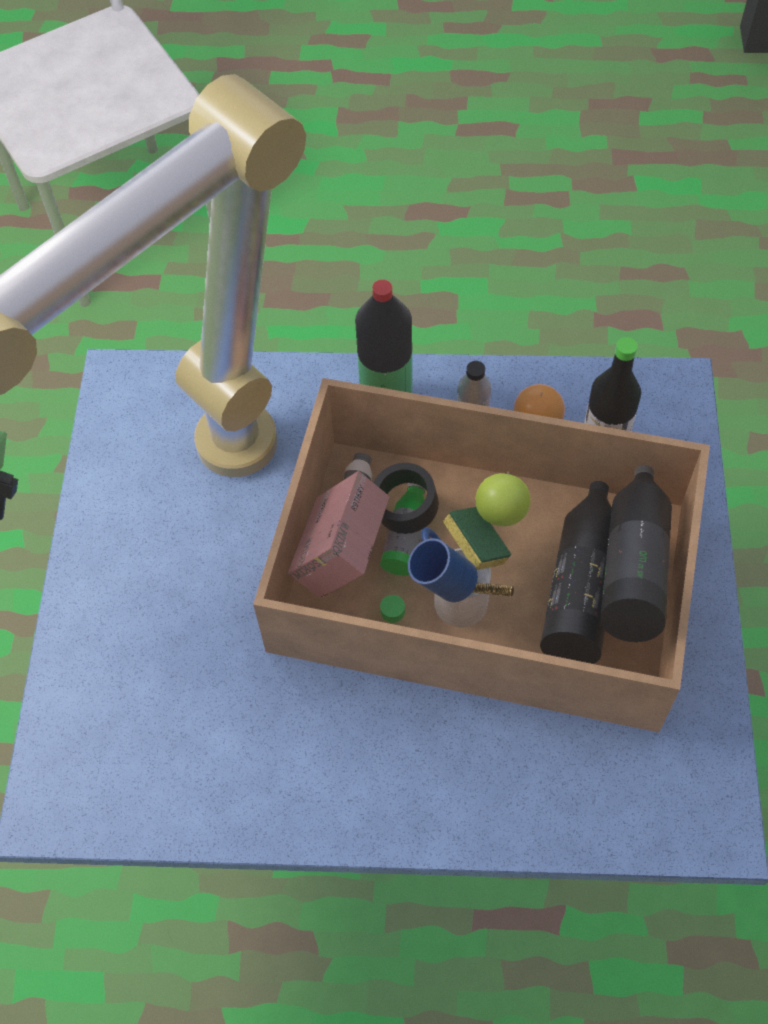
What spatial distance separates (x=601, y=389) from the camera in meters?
1.93

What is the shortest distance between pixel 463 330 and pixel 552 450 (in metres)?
1.19

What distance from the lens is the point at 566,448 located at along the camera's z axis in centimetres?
198.9

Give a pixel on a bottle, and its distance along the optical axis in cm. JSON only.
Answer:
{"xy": [637, 560], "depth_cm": 177.0}

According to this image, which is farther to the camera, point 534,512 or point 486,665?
point 534,512

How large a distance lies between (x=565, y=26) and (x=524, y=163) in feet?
1.81

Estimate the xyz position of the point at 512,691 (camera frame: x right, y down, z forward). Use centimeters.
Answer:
(18.8, 26.2, 186.4)

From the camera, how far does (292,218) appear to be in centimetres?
332.9

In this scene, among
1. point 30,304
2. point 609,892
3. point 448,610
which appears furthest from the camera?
point 609,892

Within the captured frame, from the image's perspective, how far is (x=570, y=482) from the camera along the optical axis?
2072 millimetres

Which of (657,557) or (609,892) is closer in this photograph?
(657,557)

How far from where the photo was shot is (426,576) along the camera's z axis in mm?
1847

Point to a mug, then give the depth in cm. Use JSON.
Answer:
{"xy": [434, 563], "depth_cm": 185.9}

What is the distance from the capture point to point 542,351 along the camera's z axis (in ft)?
10.17

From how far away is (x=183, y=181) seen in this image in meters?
1.58

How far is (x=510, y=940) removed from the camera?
2422mm

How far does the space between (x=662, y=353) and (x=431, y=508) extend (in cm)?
133.8

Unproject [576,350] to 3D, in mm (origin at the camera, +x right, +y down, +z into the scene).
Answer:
(467, -392, 3098)

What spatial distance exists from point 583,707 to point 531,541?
0.985 ft
